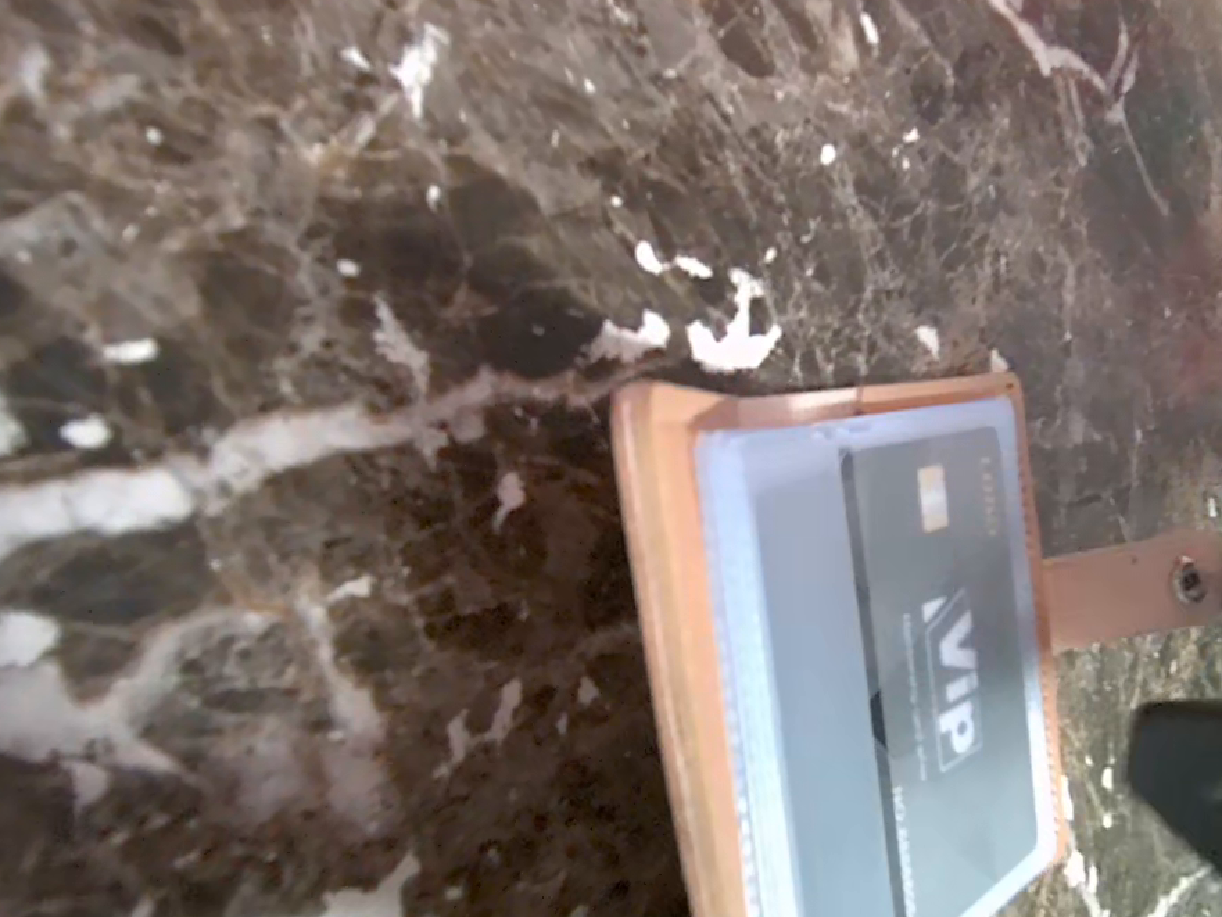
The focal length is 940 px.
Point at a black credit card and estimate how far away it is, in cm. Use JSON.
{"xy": [918, 652], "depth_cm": 15.8}
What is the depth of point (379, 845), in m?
0.105
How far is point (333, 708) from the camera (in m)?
0.101
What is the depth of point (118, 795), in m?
0.087
